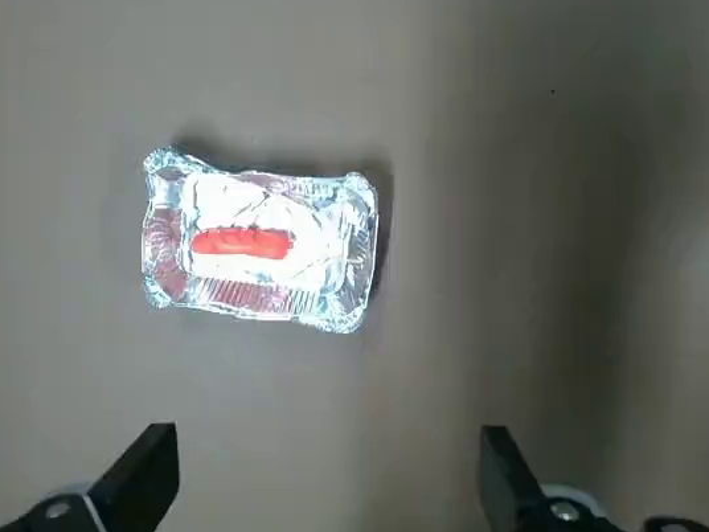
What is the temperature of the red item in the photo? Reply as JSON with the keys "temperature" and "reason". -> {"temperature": null, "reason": "A photo can't show how hot or cold the item is."}
How far away does the spot at (676, 89) sit from the point where this was shot in centimeters? -> about 49.2 cm
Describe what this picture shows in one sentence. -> A shiny foil tray holding a single red, sausage-like item sits on a plain grey surface, with two black gripper fingers at the bottom edge.
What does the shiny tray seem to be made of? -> Aluminium foil
Measure the straight-line distance from the spot at (380, 66) to the sausage @ (240, 241). (Unit: centimeters) -> about 22.0 cm
The spot at (676, 89) is how far from the spot at (554, 494) in centimeters? -> about 46.1 cm
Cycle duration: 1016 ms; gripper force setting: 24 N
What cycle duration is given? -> 1016 ms
